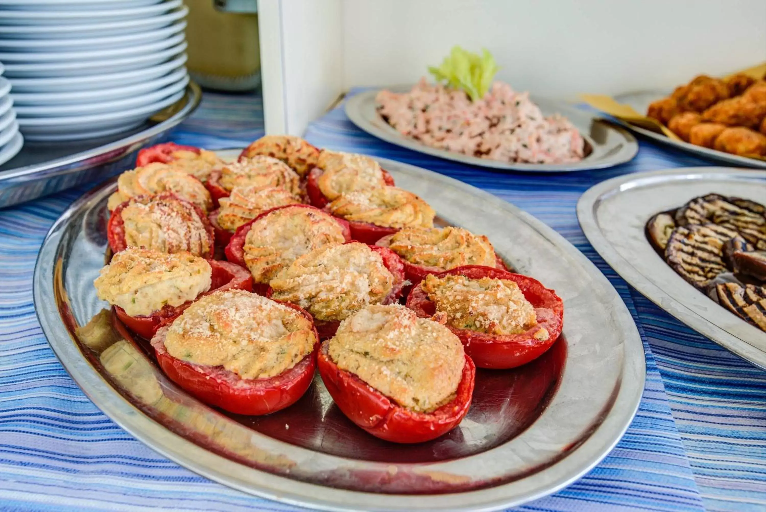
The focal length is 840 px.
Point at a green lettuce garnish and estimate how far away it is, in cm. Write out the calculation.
Position in the image: (467, 71)
Edges: (429, 67), (494, 76)
Size in pixels = √((494 − 429)² + (76 − 67)²) = 66 px
Actual size ≈ 7.7 cm
Depth = focal length × actual size ÷ size in pixels = 840 × 7.7 ÷ 66 = 98.0 cm
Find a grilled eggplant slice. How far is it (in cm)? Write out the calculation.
Position in the image: (698, 252)
Edges: (679, 274), (722, 227)
Size in pixels = √((722 − 679)² + (274 − 227)²) = 64 px
Actual size ≈ 5.2 cm
Depth = focal length × actual size ÷ size in pixels = 840 × 5.2 ÷ 64 = 68.2 cm
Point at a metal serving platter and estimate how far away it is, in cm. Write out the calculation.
Position in the image: (589, 126)
Edges: (345, 113), (637, 149)
Size in pixels = √((637 − 345)² + (149 − 113)²) = 294 px
Actual size ≈ 32.4 cm
Depth = focal length × actual size ÷ size in pixels = 840 × 32.4 ÷ 294 = 92.6 cm
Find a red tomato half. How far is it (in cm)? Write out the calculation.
Position in the image: (236, 386)
Edges: (159, 366), (308, 388)
Size in pixels = √((308 − 159)² + (388 − 366)²) = 151 px
Actual size ≈ 9.0 cm
Depth = focal length × actual size ÷ size in pixels = 840 × 9.0 ÷ 151 = 50.1 cm
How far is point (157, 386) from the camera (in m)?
0.51
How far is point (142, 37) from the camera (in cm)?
74.5
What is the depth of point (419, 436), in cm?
48.7
